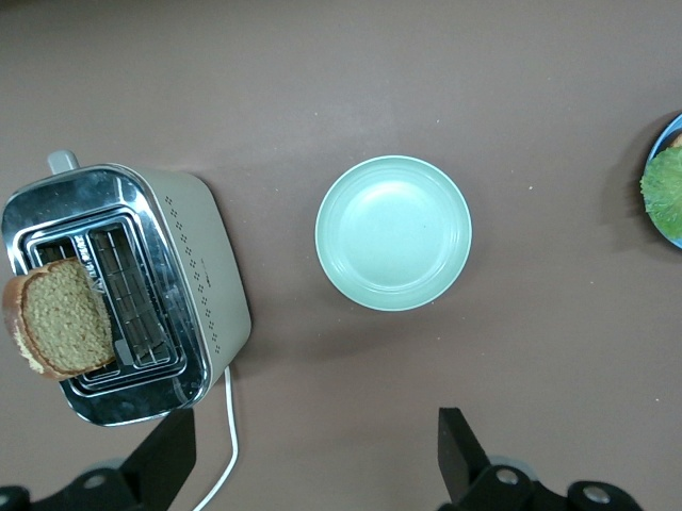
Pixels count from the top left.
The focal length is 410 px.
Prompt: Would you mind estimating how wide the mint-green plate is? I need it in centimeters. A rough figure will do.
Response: Close to 20 cm.

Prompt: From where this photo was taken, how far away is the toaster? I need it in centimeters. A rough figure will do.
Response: Roughly 37 cm from the viewpoint.

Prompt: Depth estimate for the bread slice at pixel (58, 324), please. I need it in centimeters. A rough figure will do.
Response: 36 cm.

